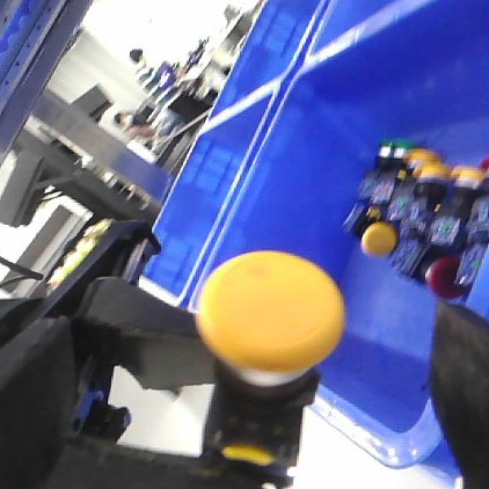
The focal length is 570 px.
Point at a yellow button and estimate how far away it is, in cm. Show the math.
Pixel: (270, 309)
Opposite edges: (198, 312), (343, 312)
Size in the image = 343 − 198 = 145 px
Actual size ≈ 3.7 cm
Depth = focal length × actual size ÷ size in the image = 570 × 3.7 ÷ 145 = 14.5 cm
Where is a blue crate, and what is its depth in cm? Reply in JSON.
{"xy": [450, 66], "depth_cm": 52.0}
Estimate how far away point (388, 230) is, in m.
0.609
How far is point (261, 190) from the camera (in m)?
0.652
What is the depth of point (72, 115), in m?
1.058
